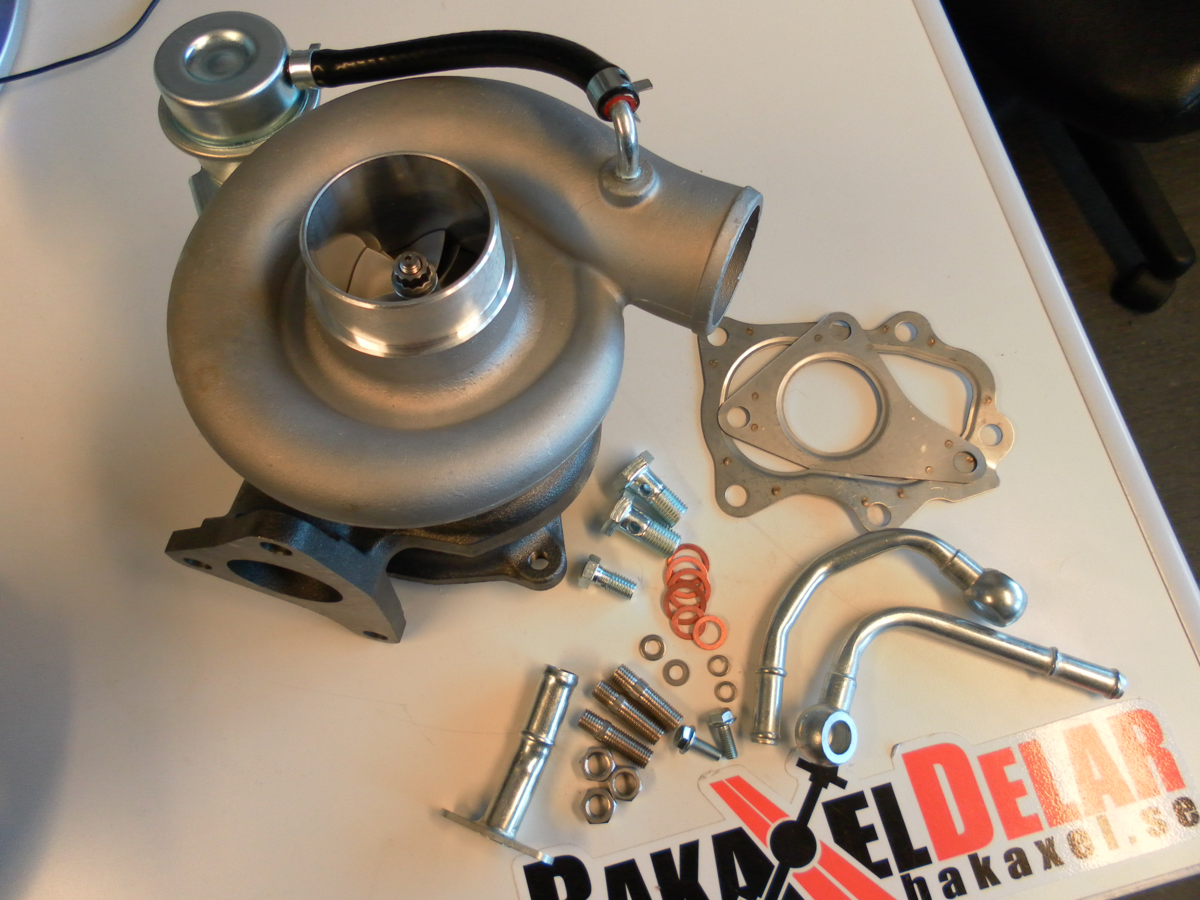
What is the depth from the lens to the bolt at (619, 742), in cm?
42.9
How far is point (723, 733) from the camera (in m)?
0.42
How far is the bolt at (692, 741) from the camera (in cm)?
42.8
